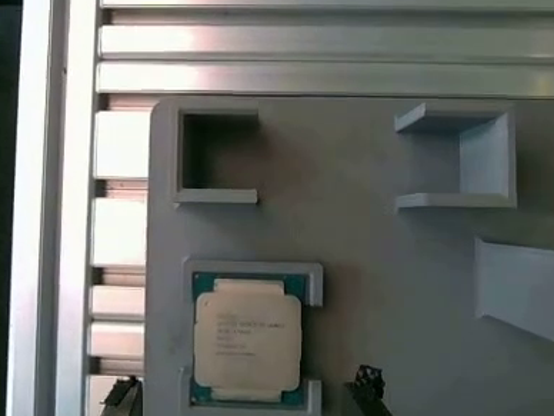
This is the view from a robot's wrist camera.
**Next, the distance between the surface at (30, 200) and the cpu @ (246, 338).**
116 millimeters.

**How far into the scene is the cpu @ (246, 338), counting from the camera?**
232 millimeters.

**Find the depth of the surface at (316, 403).**
237 millimeters.

**What's the distance to the surface at (130, 173) from the camera position?**
252 millimeters.

**Tell me the distance from the viewpoint to the surface at (276, 113).**
251 millimeters.

**what's the real distance the surface at (130, 173) to the surface at (316, 403)**
126 millimeters.

